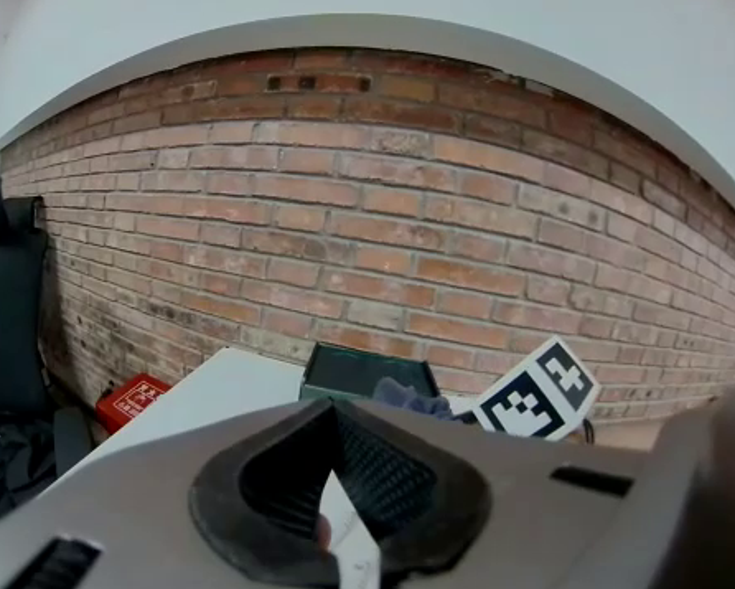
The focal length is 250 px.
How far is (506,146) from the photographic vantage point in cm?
42.6

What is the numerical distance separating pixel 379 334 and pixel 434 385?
0.152m

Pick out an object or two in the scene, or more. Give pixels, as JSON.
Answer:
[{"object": "thin white strip", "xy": [356, 581]}]

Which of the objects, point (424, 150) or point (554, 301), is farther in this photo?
point (554, 301)

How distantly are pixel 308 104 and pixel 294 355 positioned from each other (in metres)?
0.559

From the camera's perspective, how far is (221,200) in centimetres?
47.9

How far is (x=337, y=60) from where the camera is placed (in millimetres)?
390

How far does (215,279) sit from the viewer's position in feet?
1.734

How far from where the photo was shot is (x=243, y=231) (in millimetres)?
496

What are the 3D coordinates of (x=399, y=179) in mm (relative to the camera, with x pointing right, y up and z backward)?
(67, 222, -455)

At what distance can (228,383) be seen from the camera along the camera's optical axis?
448 mm

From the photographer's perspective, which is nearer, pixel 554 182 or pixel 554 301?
pixel 554 182

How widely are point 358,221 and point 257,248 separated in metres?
0.228

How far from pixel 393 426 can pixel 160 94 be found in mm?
866

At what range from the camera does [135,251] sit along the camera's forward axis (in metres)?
0.523

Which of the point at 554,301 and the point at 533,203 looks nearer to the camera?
the point at 533,203

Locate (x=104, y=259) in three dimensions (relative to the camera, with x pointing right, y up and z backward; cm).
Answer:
(-84.1, 9.7, -53.7)

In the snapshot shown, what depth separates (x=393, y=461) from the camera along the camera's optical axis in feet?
0.242
